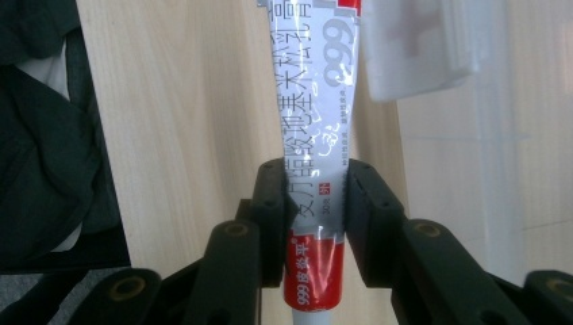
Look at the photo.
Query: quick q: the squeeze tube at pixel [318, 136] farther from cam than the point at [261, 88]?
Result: Nope.
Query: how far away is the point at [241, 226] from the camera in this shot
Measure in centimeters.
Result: 7.0 cm.
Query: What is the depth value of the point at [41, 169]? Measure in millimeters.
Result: 275 mm.
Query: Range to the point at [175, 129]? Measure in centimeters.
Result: 21.0 cm.
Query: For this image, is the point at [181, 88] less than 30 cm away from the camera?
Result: Yep.
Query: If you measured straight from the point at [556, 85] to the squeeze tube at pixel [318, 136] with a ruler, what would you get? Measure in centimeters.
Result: 26.2 cm.
